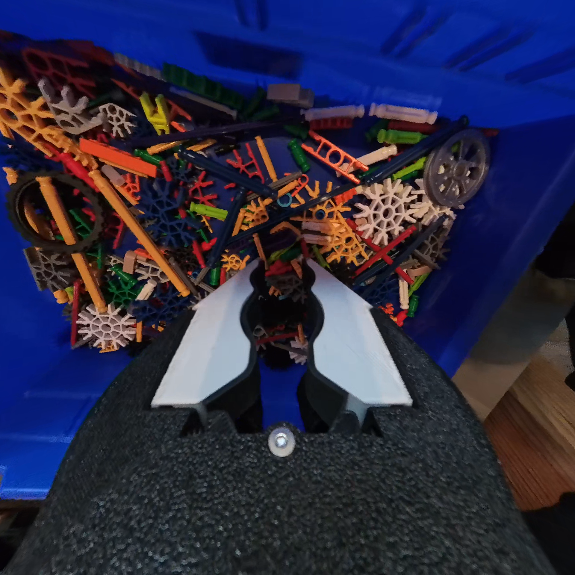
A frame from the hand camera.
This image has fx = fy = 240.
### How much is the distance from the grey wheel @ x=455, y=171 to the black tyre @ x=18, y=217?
24.1cm.

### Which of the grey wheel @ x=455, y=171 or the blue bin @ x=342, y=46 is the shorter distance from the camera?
The blue bin.

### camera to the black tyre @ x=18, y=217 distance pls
12.9cm.

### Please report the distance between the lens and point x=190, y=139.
12.5cm.

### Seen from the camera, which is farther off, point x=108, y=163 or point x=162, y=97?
Point x=108, y=163.

